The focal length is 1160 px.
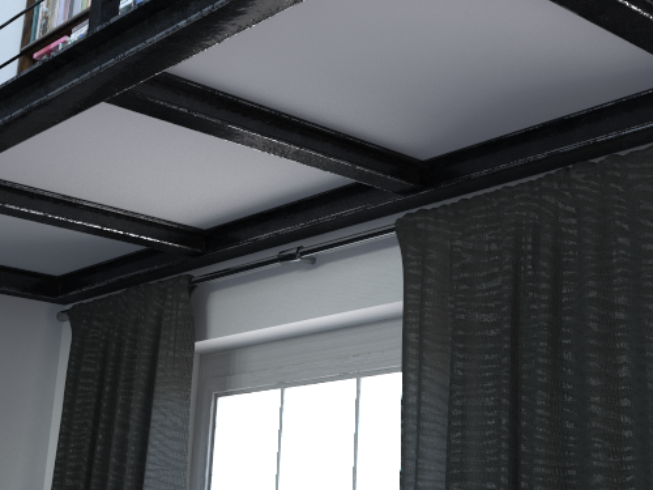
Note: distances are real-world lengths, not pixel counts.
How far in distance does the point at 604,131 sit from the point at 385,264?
2.37ft

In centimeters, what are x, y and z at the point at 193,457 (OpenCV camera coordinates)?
(-39, 63, 352)

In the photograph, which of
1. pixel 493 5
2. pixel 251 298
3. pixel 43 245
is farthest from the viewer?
pixel 43 245

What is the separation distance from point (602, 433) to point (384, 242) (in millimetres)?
913

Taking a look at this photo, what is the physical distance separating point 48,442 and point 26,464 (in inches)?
4.1

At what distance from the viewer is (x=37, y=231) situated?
3.45 meters

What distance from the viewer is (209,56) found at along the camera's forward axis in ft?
7.13

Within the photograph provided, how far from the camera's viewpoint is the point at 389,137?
8.34 feet

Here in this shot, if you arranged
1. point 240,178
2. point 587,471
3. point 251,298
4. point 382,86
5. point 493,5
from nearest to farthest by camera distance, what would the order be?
point 493,5 → point 587,471 → point 382,86 → point 240,178 → point 251,298

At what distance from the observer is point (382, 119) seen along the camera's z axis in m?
2.44

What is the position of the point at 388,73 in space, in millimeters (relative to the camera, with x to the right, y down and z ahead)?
(119, -328, 2203)

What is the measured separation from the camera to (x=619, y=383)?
2.11 metres

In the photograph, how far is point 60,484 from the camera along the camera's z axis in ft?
11.8

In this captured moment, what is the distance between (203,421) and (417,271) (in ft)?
3.79

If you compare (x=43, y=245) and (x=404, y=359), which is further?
(x=43, y=245)

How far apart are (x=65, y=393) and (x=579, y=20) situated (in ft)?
7.54

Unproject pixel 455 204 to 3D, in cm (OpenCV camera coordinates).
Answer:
(28, -9, 254)

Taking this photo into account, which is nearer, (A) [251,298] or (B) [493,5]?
(B) [493,5]

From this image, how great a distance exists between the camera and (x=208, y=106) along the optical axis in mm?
2339

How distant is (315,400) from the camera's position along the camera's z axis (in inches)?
124

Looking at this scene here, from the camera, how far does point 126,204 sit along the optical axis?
314 centimetres

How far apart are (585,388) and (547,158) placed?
1.70 ft

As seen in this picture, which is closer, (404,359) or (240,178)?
(404,359)
